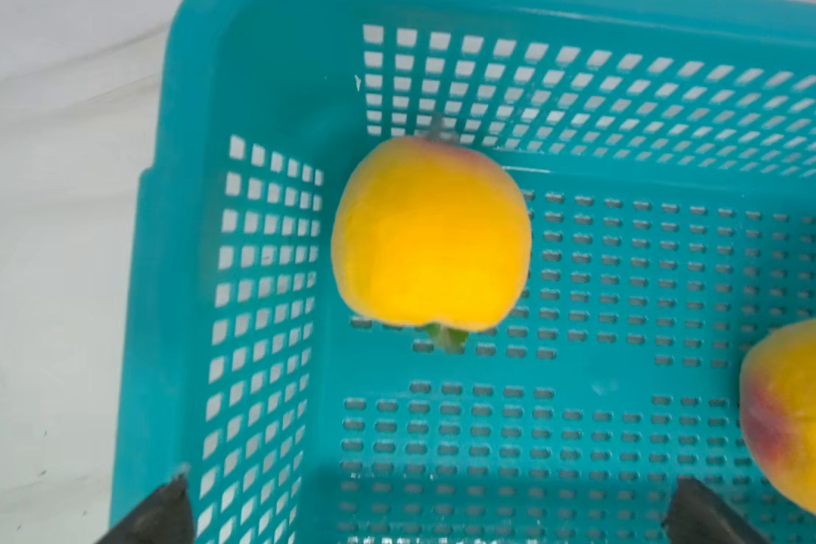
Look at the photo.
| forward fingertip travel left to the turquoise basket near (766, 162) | 15.6 centimetres. |
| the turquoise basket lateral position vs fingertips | Right 16.4 centimetres. |
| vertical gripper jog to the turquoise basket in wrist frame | Up 0.6 centimetres. |
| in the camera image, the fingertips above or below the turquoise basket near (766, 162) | Below. |
